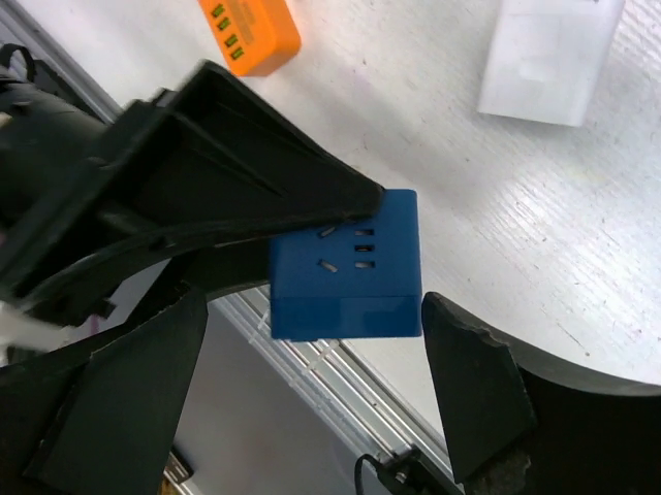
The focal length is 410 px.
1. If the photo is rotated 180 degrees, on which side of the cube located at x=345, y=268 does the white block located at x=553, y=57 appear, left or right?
left
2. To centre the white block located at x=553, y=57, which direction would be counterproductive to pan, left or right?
left
